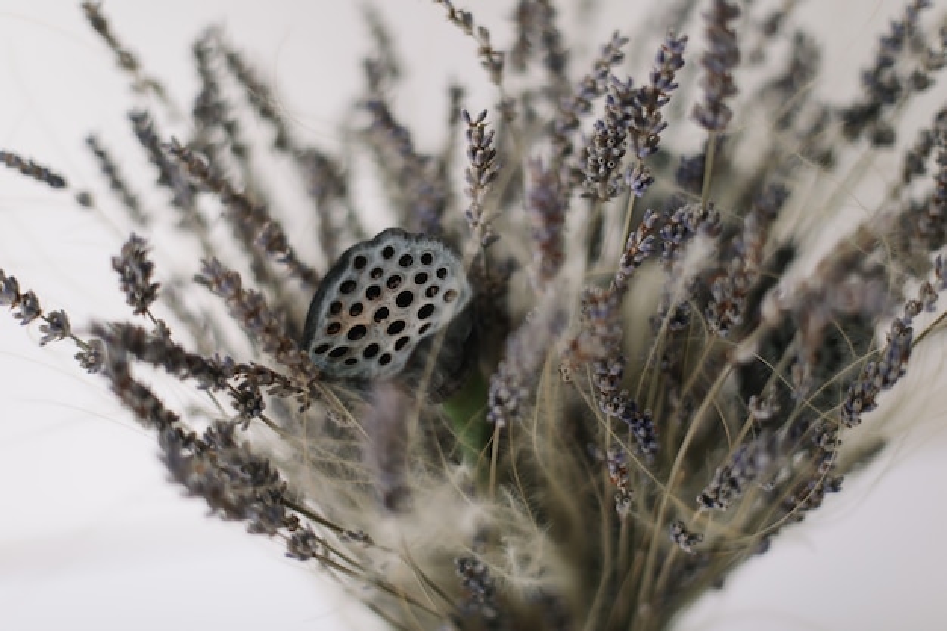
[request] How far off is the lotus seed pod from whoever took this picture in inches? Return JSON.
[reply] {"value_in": 20.3}
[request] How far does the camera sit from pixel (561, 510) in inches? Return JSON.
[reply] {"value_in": 22.7}
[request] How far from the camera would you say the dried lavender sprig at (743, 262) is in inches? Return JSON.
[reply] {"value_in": 18.8}
